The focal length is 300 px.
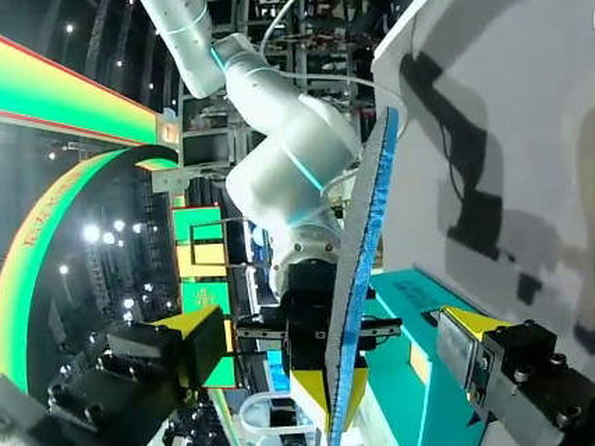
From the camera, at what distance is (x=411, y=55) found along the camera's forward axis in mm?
567

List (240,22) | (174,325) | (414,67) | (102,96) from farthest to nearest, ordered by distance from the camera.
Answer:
1. (102,96)
2. (240,22)
3. (414,67)
4. (174,325)

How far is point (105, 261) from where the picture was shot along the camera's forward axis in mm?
4996

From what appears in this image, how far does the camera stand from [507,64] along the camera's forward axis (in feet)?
0.912

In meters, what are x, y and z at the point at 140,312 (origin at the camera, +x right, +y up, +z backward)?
(-3.673, -2.063, -5.876)

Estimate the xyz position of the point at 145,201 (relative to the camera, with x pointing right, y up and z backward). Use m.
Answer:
(-3.588, 0.446, -6.265)

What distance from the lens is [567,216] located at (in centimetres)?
22.2

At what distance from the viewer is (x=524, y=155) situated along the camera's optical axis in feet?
0.935

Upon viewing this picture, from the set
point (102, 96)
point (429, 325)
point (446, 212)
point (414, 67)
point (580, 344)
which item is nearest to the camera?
point (580, 344)

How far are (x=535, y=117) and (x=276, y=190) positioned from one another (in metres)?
0.330

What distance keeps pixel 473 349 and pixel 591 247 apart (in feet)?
0.905

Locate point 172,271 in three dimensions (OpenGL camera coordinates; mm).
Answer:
(-3261, -1249, -7078)

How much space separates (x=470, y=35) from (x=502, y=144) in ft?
0.639

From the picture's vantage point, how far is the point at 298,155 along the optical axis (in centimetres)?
33.2

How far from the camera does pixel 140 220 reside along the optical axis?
19.972 ft

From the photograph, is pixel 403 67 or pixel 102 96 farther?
pixel 102 96

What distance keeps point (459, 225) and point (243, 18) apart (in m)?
2.437

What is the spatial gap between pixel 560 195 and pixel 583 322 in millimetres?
151

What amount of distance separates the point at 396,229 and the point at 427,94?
0.395m

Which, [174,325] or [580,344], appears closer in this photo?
[174,325]

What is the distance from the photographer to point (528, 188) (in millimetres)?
286

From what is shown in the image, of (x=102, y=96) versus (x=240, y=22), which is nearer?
(x=240, y=22)

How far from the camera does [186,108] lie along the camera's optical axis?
6.855 feet
